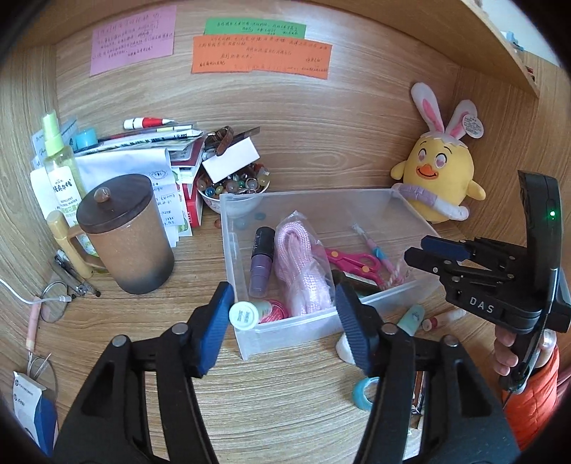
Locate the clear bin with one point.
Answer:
(246, 250)

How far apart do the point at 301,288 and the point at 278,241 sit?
62 mm

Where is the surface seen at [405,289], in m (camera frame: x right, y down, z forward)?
(0.109, 0.053, 0.172)

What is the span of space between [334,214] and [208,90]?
0.876 feet

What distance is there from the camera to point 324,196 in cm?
28.1

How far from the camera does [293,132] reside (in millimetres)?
344

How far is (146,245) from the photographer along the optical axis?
0.184 metres

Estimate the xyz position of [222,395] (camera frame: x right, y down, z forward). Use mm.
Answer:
(-57, 148, 150)

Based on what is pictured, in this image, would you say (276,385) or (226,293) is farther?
(276,385)

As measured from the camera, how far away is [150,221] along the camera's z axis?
0.184 metres

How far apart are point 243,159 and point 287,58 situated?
0.176 m

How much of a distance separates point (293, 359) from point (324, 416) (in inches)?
2.64

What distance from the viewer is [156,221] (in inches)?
7.72

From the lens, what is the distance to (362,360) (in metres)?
0.067

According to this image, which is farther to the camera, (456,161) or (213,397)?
(456,161)

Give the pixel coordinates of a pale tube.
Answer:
(249, 314)

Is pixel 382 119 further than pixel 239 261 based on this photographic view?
Yes

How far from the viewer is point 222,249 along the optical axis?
286 mm

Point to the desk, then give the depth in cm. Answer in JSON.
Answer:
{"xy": [285, 399], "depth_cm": 15.4}

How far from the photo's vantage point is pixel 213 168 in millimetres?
273
